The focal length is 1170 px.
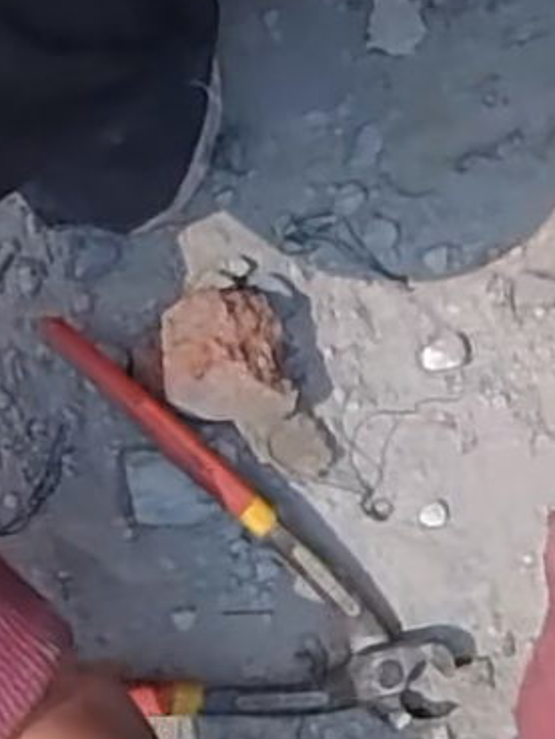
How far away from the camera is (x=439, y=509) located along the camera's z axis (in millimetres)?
505

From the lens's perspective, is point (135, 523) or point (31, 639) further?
point (135, 523)

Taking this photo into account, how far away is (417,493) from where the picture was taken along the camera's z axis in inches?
19.93

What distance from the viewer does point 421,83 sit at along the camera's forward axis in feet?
1.83

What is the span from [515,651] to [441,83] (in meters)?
0.26

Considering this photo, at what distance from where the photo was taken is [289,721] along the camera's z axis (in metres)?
0.48

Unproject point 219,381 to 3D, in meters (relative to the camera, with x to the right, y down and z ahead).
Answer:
(-0.024, 0.005, 0.476)

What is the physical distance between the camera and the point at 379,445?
1.678 feet

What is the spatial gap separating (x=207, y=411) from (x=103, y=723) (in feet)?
0.52

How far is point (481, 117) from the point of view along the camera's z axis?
21.88 inches

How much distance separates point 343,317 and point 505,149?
0.11m

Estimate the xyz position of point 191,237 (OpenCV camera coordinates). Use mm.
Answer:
(-39, -60, 527)

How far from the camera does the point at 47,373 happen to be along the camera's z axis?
0.50 meters

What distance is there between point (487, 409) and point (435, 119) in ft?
0.46

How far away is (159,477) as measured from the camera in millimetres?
479

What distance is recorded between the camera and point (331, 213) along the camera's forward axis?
0.54 m

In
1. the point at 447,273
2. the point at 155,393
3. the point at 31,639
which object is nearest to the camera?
the point at 31,639

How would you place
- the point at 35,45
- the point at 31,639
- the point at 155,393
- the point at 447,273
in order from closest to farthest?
1. the point at 35,45
2. the point at 31,639
3. the point at 155,393
4. the point at 447,273

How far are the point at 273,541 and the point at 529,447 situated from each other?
4.91 inches

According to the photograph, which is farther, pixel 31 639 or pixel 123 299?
pixel 123 299

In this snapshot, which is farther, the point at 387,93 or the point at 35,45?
the point at 387,93

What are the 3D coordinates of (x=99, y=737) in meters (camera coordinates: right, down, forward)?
(-0.054, 0.111, 0.353)

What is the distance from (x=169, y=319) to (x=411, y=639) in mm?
164
